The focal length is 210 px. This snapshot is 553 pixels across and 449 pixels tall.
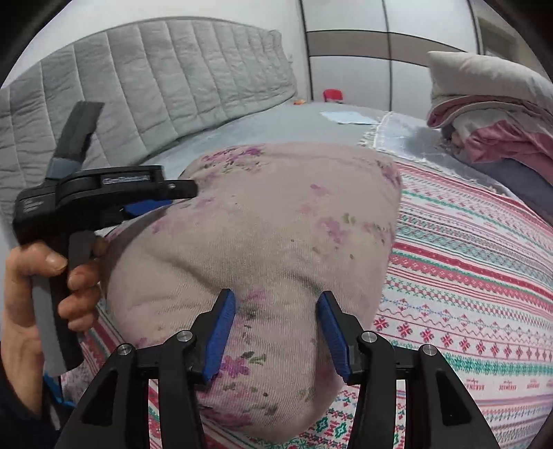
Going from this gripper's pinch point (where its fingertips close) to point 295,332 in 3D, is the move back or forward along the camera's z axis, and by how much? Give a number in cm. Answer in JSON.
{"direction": "back", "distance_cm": 3.2}

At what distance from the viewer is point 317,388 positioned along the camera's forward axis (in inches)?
3.30

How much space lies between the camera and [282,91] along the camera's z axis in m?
1.119

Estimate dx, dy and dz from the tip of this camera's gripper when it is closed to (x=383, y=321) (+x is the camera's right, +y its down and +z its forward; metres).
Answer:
(0.110, 0.049, 0.065)

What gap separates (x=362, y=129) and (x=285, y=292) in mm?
826

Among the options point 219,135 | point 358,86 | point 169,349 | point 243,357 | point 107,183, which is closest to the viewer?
point 169,349

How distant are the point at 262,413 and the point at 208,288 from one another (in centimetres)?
7.1

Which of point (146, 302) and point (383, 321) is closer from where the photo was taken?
point (146, 302)

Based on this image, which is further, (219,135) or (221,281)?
(219,135)

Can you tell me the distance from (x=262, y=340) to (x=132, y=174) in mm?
149

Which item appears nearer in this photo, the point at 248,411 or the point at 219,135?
the point at 248,411

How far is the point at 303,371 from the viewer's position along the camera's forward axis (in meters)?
0.086

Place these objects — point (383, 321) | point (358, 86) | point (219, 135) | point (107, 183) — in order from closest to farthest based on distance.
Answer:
point (107, 183), point (383, 321), point (219, 135), point (358, 86)

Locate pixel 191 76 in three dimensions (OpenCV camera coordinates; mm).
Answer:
(-349, -658, 609)

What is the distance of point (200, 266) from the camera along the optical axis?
113mm

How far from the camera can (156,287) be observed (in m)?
0.109

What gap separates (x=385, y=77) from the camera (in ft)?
4.277

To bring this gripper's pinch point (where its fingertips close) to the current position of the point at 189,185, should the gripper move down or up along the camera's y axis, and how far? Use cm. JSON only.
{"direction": "up", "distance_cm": 8.5}

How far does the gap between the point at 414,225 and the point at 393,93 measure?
1.889 metres

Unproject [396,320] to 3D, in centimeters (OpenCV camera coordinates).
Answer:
(12.7, 8.6, 19.1)

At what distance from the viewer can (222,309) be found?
3.57 inches

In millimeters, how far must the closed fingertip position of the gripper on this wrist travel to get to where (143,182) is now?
136

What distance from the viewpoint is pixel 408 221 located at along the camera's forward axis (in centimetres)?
30.1

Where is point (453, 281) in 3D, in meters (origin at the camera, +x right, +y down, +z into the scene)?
(0.234, 0.055, 0.209)

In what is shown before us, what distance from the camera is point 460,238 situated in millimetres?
255

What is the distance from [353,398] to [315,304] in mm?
107
